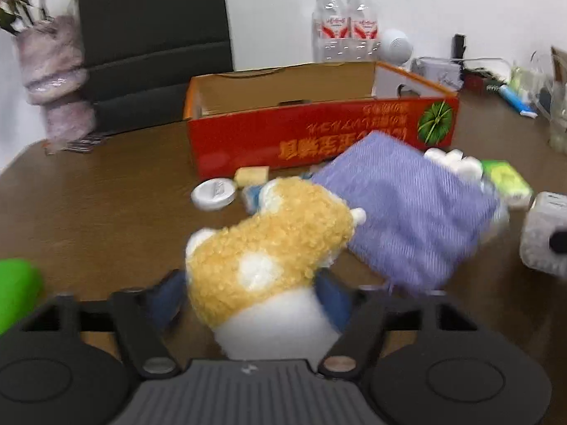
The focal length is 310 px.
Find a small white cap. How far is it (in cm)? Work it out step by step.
Location: (214, 194)
Edges: (191, 199), (235, 190)
Size in the image = sqrt((235 - 191)^2 + (199 - 190)^2) = 45 px
Real size: about 4.1 cm
Depth = focal length * real size / size in the image = 310 * 4.1 / 45 = 28.2 cm
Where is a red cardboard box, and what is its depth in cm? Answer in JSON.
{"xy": [304, 114], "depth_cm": 28.7}
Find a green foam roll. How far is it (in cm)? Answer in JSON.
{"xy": [5, 291], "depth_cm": 16.8}
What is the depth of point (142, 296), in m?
0.099
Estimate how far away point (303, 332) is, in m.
0.110
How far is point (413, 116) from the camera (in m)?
0.301
